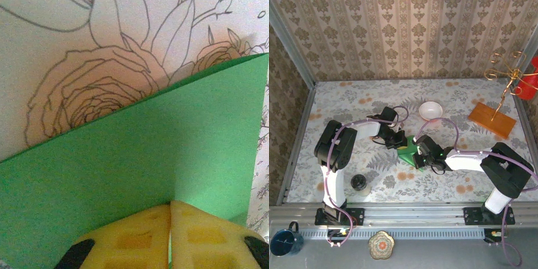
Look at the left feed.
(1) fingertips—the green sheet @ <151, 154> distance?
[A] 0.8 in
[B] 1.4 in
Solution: B
